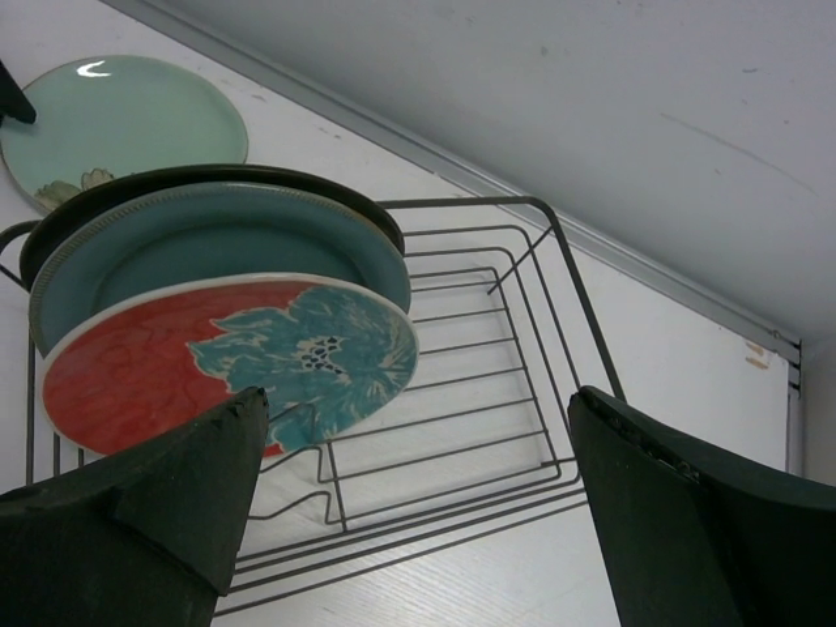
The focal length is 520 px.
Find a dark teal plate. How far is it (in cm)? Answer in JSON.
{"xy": [199, 231], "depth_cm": 26.4}
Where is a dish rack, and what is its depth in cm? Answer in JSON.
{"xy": [465, 460], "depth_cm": 44.4}
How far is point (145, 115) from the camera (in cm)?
48.7
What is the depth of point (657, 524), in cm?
9.3
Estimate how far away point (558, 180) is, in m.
0.598
